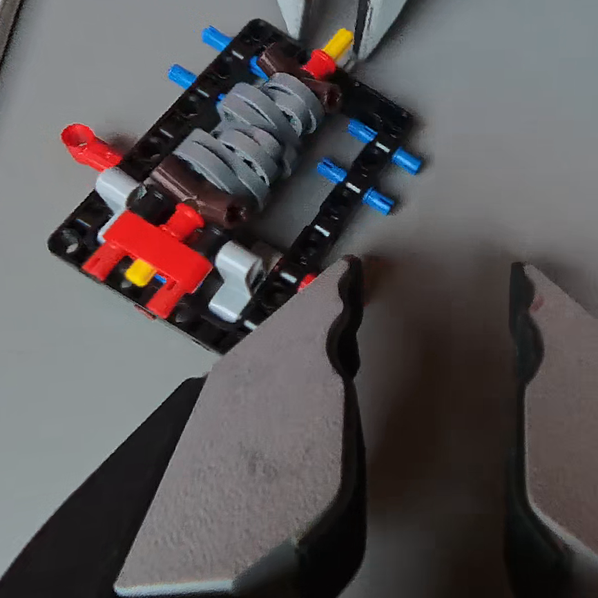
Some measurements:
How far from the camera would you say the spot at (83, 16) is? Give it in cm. 19.4cm
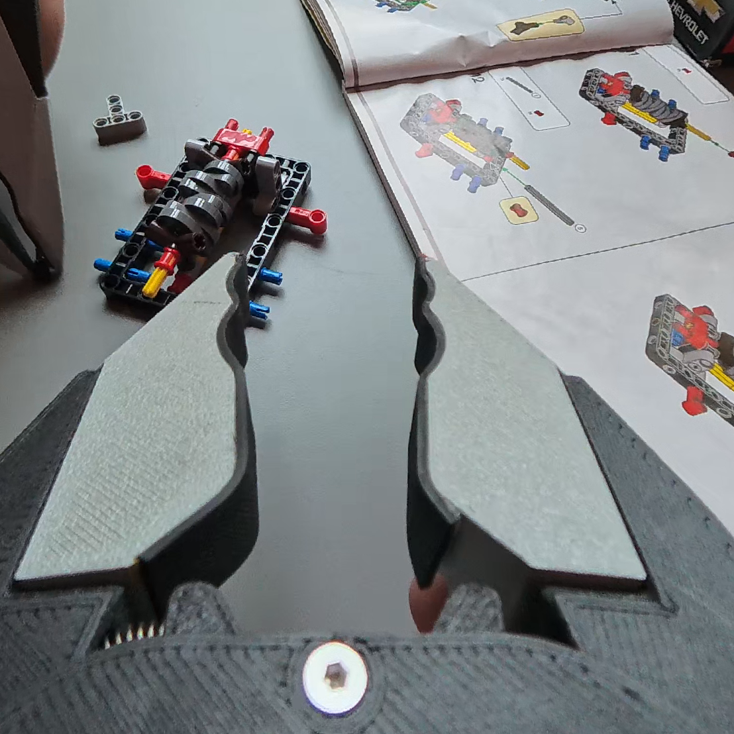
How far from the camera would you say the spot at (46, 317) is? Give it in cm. 19.4cm
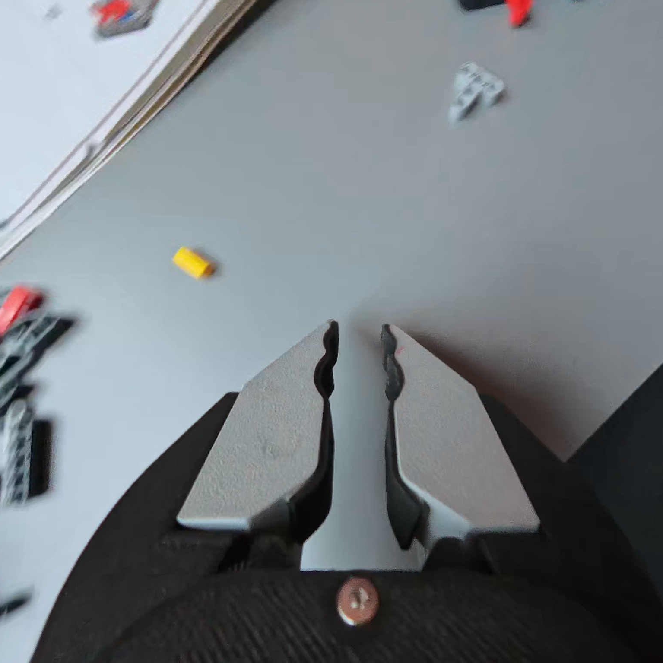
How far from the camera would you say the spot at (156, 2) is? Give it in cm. 19.4cm
